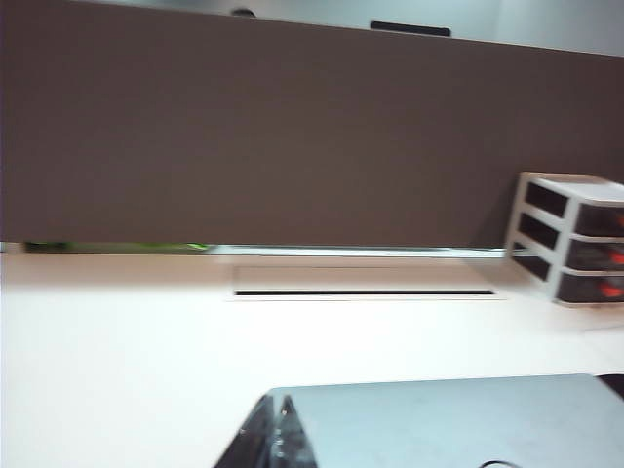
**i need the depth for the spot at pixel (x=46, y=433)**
Roughly 13.6 inches

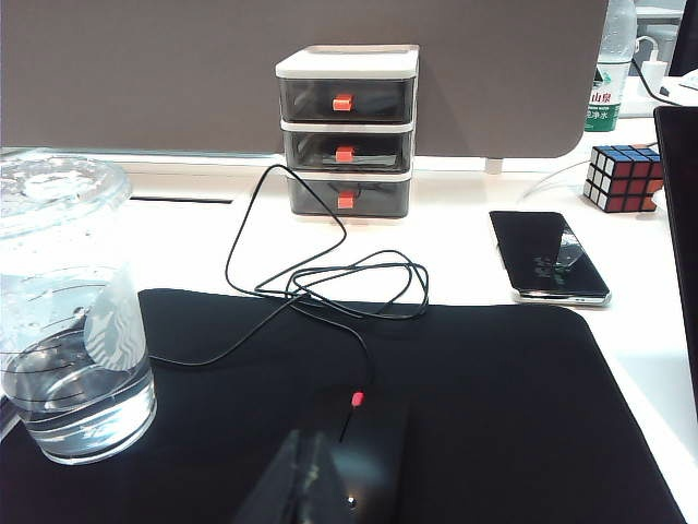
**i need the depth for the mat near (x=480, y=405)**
Roughly 11.7 inches

